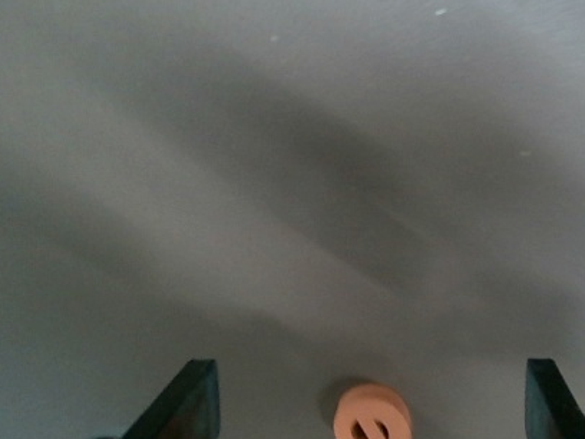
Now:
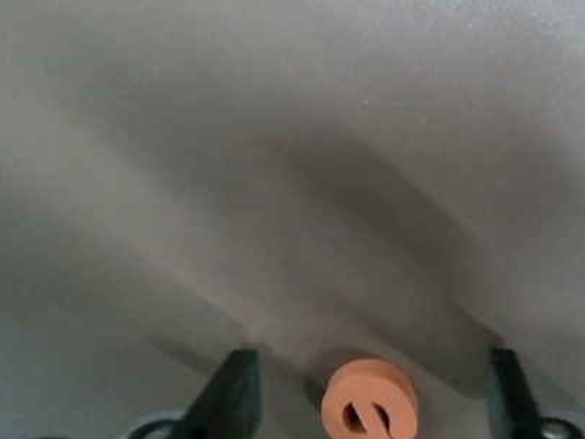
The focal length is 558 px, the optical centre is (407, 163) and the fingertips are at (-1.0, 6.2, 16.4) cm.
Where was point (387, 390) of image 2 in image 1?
[385, 409]
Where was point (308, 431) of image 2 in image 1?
out of view
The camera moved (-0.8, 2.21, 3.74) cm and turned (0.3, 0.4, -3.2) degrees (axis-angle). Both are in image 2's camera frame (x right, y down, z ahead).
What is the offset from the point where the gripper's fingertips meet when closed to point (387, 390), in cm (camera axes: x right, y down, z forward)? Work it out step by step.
Match in image 1: (385, 409)
Lens distortion: small
Without the rotation = (385, 409) rotated by (-0.3, -0.4, 3.2) degrees = (367, 411)
Shift in y = 411 - 390 = 21 px
Pixels from centre = 411 - 163 = 248 px
Depth = (focal length × move down - pixels from centre × move ahead) / shift = (558 × 2.21 - 248 × 3.74) / 21 = (1233.18 - 927.52) / 21 = 305.66 / 21 = 14.6 cm
Right of the camera = (x - centre x) × depth / focal length = (387 - 407) × 14.6 / 558 = -0.5 cm
Down from the camera = (y - centre y) × depth / focal length = (390 - 163) × 14.6 / 558 = 5.9 cm
From the fingertips = (right, down, depth) - fingertips = (-0.5, 5.9, 14.6) - (-1.0, 6.2, 16.4) = (0.5, -0.3, -1.8) cm
Between the fingers? yes
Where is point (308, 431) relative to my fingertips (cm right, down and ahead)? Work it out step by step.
Match in image 1: out of view, so can't triangulate
Estimated depth ≈ 16.0 cm
Right of the camera = (x - centre x) × depth / focal length = (308 - 407) × 16.0 / 558 = -2.8 cm
Down from the camera = (y - centre y) × depth / focal length = (431 - 163) × 16.0 / 558 = 7.7 cm
From the fingertips = (right, down, depth) - fingertips = (-2.8, 7.7, 16.0) - (-1.0, 6.2, 16.4) = (-1.8, 1.5, -0.4) cm
Between the fingers? maybe
